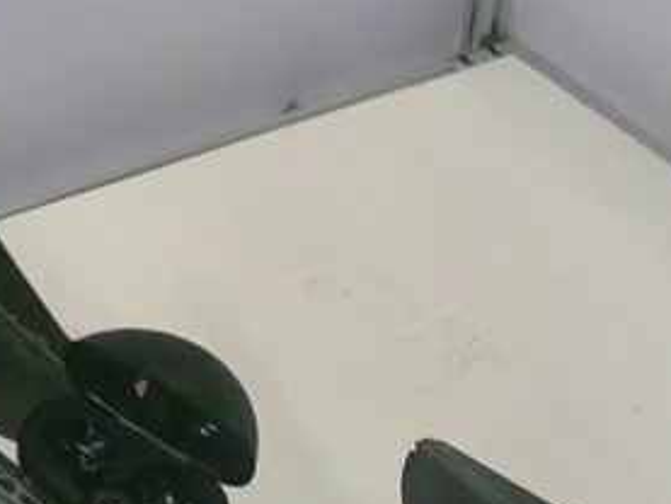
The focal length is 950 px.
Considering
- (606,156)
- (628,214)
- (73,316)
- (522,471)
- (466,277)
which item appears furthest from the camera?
(606,156)

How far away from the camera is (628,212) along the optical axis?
697mm

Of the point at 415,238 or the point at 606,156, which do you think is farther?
the point at 606,156

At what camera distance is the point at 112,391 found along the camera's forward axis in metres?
0.188

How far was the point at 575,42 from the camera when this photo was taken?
32.95 inches

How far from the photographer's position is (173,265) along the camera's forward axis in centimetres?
64.1

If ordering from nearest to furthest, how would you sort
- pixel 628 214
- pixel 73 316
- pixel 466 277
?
pixel 73 316
pixel 466 277
pixel 628 214

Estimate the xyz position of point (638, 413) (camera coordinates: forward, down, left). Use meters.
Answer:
(0.559, 0.092, -0.168)

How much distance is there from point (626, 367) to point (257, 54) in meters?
0.408

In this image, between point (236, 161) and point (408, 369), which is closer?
point (408, 369)

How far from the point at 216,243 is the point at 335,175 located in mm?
114

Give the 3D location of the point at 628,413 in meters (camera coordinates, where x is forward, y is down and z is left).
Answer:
(0.559, 0.092, -0.163)

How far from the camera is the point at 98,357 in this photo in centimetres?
18.8

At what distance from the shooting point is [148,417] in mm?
185

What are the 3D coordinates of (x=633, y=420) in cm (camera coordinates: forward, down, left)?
(55.6, 9.5, -16.4)

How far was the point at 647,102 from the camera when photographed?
0.787m

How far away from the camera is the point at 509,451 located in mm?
535

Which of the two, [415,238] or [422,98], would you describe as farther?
[422,98]

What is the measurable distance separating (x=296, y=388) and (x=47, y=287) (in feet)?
0.624

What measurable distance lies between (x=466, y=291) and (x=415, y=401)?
0.101 metres

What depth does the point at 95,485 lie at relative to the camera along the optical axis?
0.178 metres

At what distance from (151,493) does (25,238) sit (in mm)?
520

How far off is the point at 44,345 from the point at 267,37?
0.650 m
